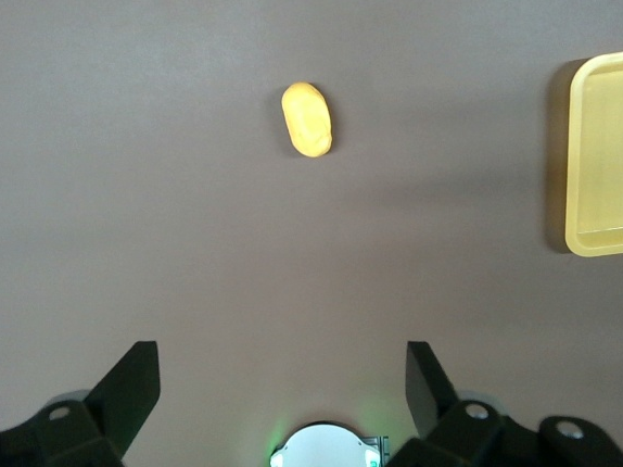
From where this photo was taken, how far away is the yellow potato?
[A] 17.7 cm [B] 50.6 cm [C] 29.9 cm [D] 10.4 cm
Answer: B
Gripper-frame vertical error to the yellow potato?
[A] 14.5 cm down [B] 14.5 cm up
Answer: B
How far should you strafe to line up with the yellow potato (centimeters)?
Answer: 0.8 cm right
